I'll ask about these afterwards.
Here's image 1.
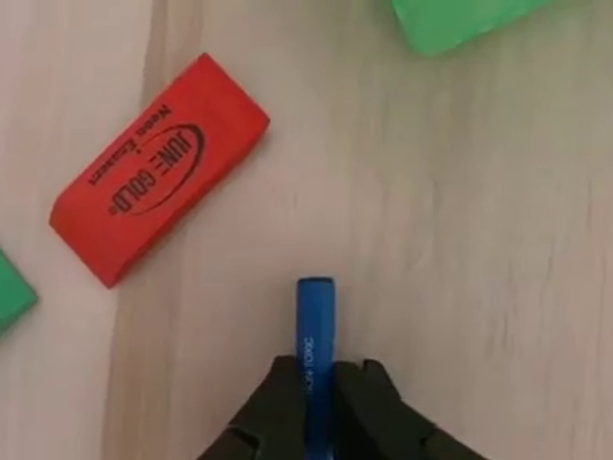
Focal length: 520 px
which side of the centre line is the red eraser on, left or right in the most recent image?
Left.
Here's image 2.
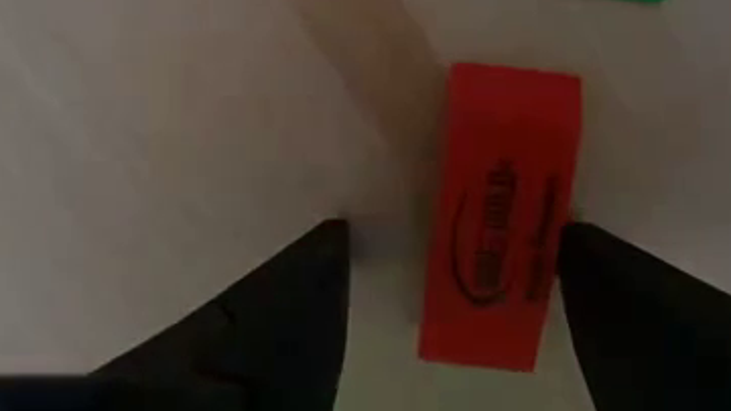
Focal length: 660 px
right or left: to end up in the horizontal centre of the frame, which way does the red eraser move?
Left.
